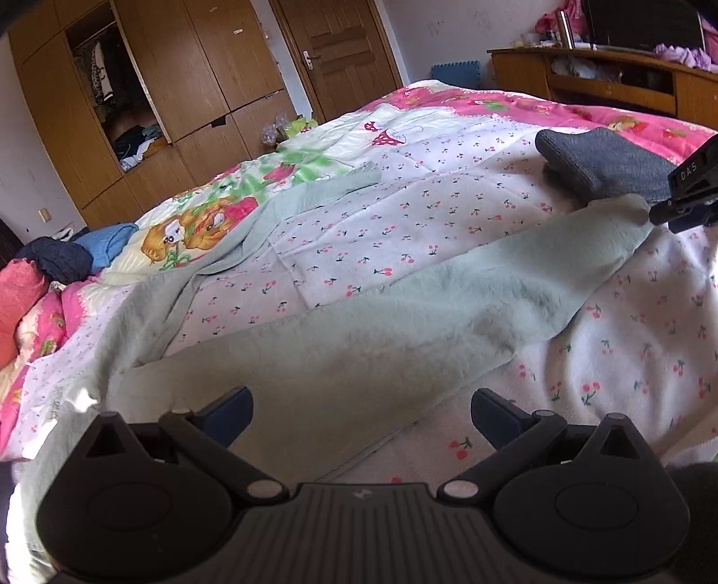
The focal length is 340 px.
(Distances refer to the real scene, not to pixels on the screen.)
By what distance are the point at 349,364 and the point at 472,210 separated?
0.257 meters

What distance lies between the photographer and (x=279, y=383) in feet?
0.849

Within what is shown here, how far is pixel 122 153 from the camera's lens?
1.720 m

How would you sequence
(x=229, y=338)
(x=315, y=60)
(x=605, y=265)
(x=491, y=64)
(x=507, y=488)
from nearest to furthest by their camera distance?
(x=507, y=488), (x=605, y=265), (x=229, y=338), (x=491, y=64), (x=315, y=60)

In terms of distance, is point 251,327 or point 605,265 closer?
point 605,265

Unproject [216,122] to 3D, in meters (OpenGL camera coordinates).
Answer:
(-0.957, 1.247, -1.799)

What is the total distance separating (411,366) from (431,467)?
3.05 inches

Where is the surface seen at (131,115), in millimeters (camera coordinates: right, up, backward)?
(-1790, 1531, -1806)

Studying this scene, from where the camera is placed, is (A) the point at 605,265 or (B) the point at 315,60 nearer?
(A) the point at 605,265

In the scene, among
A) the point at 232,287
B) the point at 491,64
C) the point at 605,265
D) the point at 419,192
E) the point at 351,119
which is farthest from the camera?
the point at 491,64

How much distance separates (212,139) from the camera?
1.848 meters

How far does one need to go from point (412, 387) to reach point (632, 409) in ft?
0.503

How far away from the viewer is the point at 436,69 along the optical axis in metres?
2.154

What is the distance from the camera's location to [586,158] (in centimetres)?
31.5

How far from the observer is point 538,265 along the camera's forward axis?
25.9cm

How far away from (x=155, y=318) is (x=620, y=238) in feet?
1.758

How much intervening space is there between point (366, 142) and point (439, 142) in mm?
241

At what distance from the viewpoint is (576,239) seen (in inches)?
9.87

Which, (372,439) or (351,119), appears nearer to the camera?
(372,439)

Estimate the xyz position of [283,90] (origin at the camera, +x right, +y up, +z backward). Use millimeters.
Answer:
(-530, 1511, -1871)

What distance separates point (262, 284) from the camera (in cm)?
36.3

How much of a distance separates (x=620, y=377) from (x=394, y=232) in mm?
289

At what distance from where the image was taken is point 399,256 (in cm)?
34.1
